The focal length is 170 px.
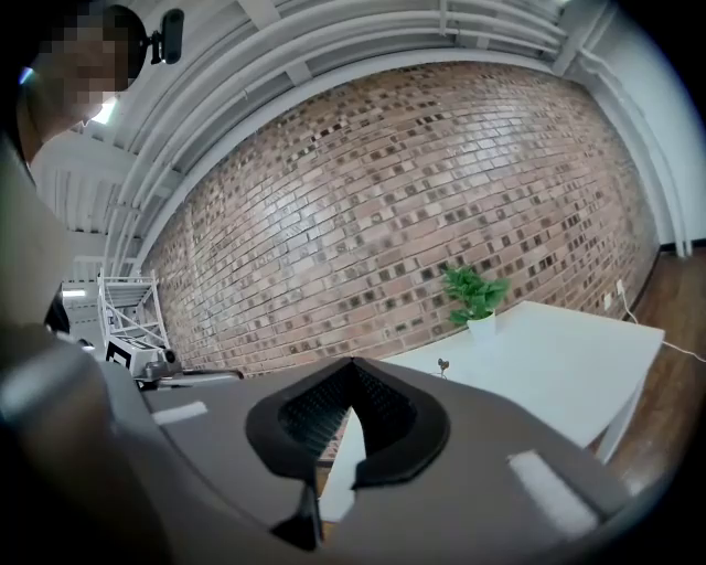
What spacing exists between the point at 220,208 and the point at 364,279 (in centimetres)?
107.3

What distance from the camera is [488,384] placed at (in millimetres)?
304

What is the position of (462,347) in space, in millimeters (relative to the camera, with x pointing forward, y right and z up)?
(516, 396, -256)

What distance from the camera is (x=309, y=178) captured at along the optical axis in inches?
29.98

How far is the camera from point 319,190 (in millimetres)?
750

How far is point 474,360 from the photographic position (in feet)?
1.37

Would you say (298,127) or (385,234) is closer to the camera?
(385,234)

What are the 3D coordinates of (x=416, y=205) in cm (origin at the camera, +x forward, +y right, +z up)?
(66.0, 27.0, 30.3)

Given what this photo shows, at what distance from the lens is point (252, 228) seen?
834 millimetres

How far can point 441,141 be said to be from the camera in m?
0.63

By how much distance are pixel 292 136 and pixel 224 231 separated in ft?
2.36

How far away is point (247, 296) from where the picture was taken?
0.84 metres

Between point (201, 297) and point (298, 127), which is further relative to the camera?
point (201, 297)

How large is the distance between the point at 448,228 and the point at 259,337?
108.1 centimetres

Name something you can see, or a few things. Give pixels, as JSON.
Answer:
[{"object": "spoon", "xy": [444, 365]}]

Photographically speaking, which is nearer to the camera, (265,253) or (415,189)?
(415,189)

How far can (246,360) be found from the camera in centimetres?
85.5

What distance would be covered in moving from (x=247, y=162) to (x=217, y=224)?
1.479 feet
